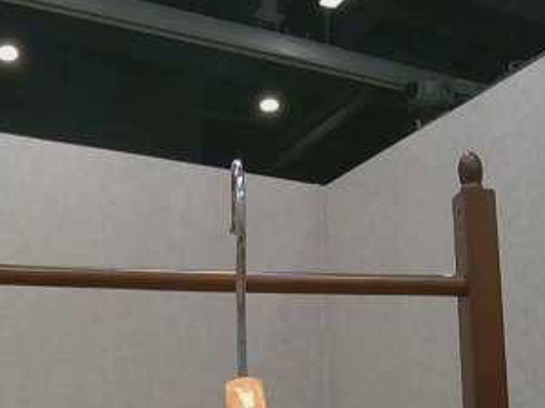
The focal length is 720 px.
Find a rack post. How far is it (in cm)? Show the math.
Pixel: (476, 219)
Edges: (460, 338), (504, 336)
Span in pixels = √((504 − 460)² + (338 − 336)²) = 44 px
True span ≈ 4.5 cm
Depth = focal length × true span / span in pixels = 720 × 4.5 / 44 = 73.6 cm
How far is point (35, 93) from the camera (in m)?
5.664
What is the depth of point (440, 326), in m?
2.110
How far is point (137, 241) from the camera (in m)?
2.551
